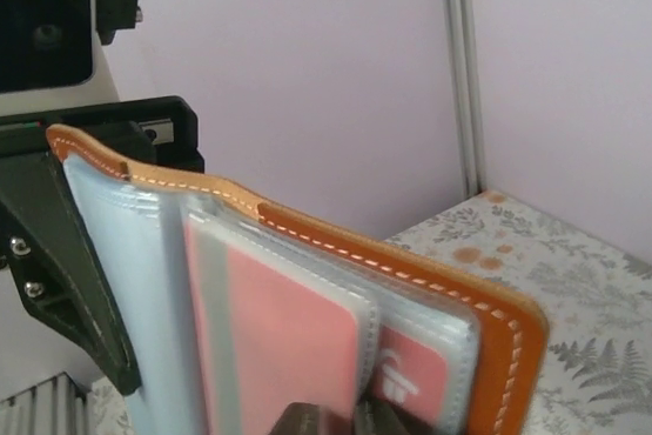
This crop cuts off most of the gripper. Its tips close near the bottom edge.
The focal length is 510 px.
Operator: Give the two-axis move, ignoring depth, that centers the gripper on the leather at (509, 314).
Robot: Right: 2.4 cm, then up: 3.2 cm
